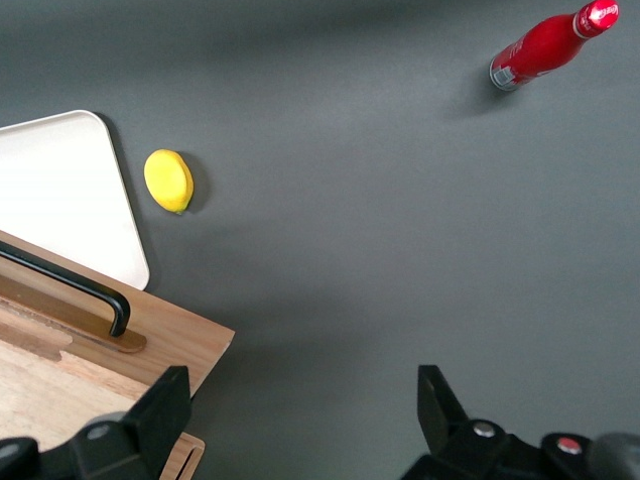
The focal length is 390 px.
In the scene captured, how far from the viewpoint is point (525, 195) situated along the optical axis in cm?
54.4

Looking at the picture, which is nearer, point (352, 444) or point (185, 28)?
point (185, 28)

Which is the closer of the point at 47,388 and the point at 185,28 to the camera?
the point at 47,388

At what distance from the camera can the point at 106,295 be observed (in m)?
0.298

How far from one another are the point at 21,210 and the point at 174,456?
0.419 metres

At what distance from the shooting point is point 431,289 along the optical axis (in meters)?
0.569

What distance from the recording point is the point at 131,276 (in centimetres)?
57.1

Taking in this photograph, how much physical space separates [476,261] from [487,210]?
76 millimetres

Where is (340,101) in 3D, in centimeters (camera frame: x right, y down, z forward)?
(2.8, -18.9, 52.8)

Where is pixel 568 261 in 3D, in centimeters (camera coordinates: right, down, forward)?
(36.4, 3.2, 55.9)

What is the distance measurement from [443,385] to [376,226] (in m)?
0.442

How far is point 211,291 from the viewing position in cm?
57.6

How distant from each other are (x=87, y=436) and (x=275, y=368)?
1.707ft

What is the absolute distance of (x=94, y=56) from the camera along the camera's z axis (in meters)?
0.525

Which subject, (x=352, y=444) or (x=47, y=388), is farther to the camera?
(x=352, y=444)

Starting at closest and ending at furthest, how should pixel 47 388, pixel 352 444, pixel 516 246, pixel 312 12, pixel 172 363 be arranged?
pixel 172 363 < pixel 47 388 < pixel 312 12 < pixel 516 246 < pixel 352 444

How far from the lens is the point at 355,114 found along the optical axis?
53.1 cm

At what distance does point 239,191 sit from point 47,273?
290 mm

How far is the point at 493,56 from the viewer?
0.516m

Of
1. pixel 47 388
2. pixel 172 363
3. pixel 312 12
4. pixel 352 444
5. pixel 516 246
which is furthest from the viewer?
pixel 352 444

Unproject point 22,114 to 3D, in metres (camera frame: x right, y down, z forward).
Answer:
(-0.414, -0.175, 0.540)

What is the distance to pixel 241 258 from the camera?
1.860 ft
